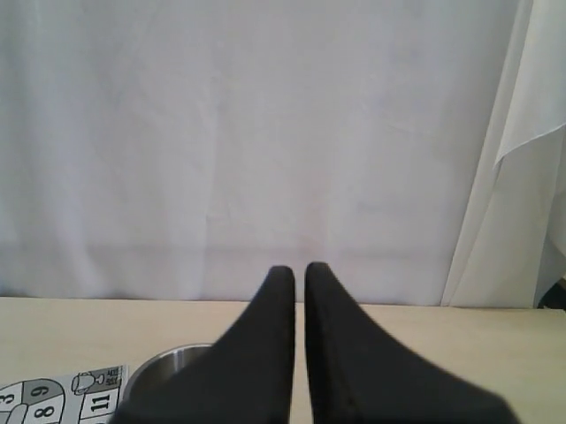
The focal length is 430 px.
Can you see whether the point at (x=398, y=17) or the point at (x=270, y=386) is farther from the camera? the point at (x=398, y=17)
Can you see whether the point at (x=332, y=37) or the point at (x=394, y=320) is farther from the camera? the point at (x=394, y=320)
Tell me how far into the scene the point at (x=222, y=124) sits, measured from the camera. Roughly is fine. Its depth is about 731 millimetres.
